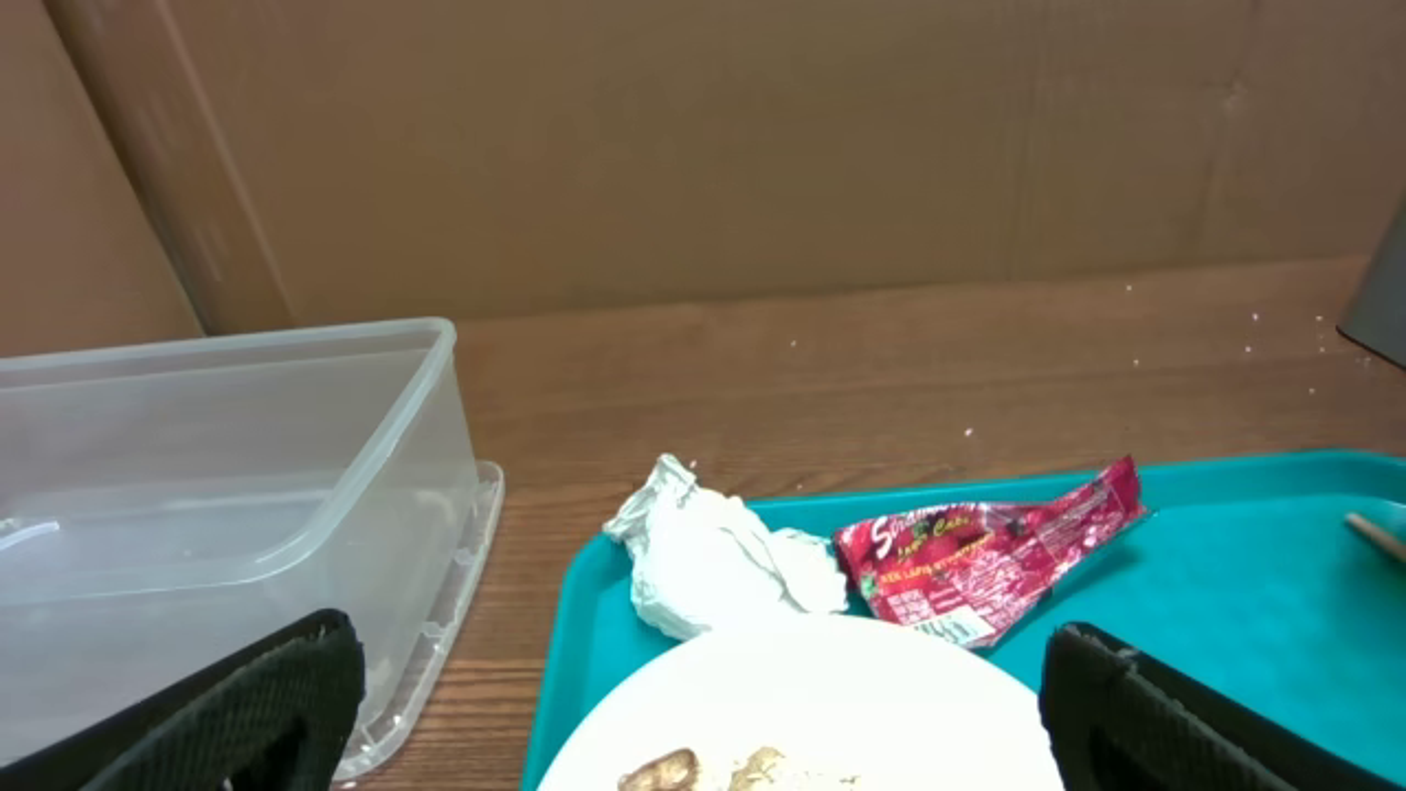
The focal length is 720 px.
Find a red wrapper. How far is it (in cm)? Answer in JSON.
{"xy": [954, 567], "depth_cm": 30.2}
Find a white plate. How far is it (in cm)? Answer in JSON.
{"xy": [857, 693], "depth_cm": 25.5}
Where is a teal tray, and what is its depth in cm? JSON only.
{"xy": [1237, 585], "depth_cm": 29.7}
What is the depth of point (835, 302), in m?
0.590
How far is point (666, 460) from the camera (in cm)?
31.5
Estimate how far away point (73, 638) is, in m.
0.225
